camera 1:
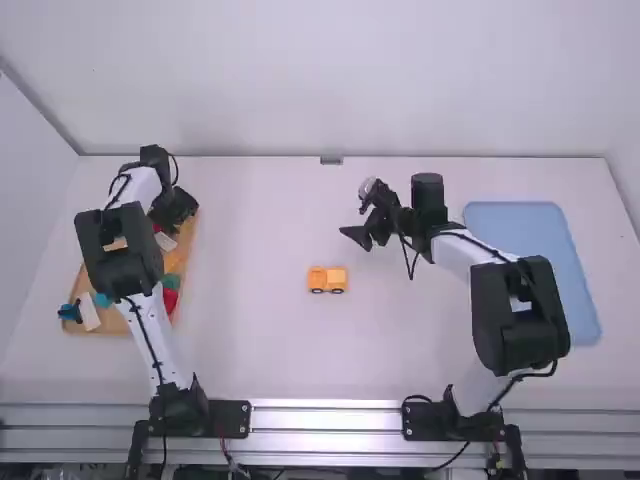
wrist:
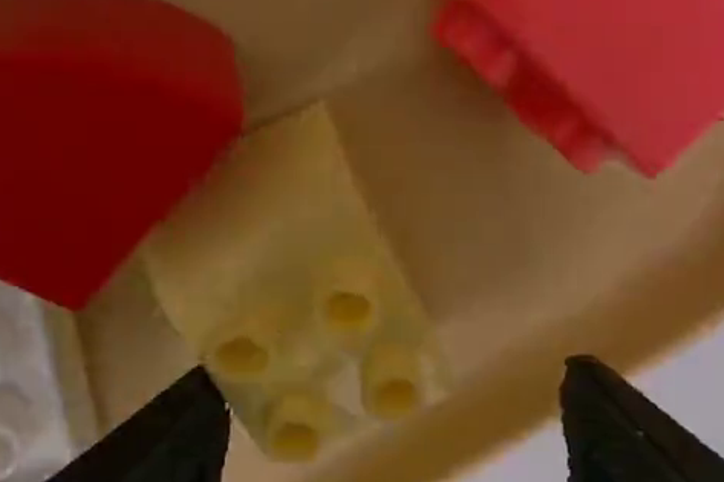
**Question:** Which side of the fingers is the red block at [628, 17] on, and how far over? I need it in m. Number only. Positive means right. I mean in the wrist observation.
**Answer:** +0.025

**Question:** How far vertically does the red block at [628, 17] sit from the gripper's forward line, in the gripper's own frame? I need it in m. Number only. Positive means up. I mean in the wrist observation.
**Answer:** +0.060

